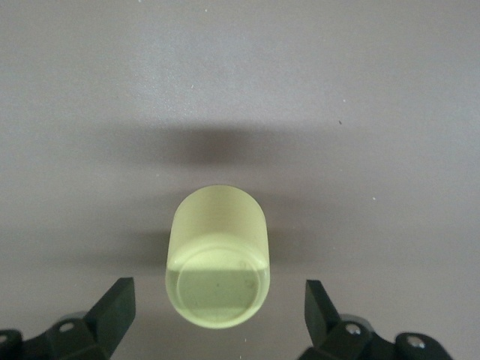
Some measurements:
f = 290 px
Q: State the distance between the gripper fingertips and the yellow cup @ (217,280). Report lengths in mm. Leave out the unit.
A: 14
